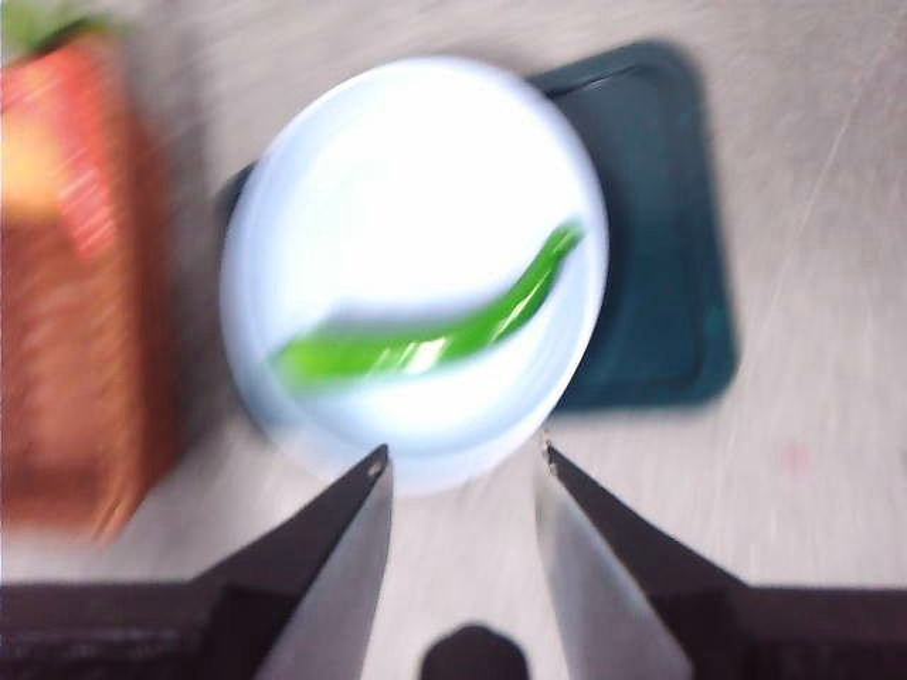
(1) whats the distance to the pepper at 424,340 from the gripper fingers
In centimetres, please. Just the number.
Solution: 16.9
